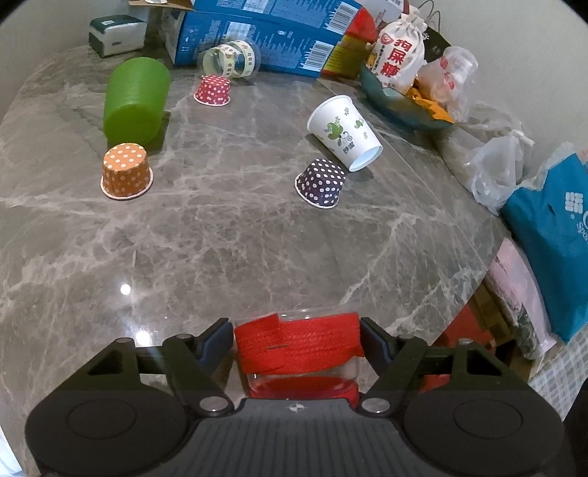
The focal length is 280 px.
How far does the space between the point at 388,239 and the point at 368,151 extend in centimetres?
10.1

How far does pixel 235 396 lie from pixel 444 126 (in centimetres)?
58.6

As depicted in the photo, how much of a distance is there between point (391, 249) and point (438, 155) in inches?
15.14

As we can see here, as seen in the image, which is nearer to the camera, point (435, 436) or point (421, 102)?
point (435, 436)

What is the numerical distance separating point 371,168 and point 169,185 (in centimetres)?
25.9

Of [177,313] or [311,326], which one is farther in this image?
[177,313]

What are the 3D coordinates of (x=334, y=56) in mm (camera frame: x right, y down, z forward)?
(90, -454, 480)

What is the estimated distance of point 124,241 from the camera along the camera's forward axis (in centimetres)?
17.2

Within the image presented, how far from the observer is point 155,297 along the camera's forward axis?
16.3 centimetres

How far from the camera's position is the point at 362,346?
128 millimetres

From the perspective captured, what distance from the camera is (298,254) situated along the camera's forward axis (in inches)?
8.87

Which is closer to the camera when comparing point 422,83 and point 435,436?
point 435,436

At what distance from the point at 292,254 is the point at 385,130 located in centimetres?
37.3

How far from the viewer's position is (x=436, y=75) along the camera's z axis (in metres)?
0.42

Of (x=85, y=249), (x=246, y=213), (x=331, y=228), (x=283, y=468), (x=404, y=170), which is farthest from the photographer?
(x=404, y=170)

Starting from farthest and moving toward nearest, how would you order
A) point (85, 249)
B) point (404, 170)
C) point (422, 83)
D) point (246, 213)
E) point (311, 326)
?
point (422, 83) > point (404, 170) > point (246, 213) > point (85, 249) > point (311, 326)

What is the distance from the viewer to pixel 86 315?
0.14m

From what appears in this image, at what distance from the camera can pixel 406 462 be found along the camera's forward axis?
0.127ft

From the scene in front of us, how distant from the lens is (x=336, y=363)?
0.389 ft

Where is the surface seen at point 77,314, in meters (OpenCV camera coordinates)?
(-0.139, 0.034, 0.134)

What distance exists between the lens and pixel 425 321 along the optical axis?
0.796ft

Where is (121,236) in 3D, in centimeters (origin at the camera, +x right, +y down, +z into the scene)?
(-12.6, -1.8, 17.3)

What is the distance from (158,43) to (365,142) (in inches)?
18.08
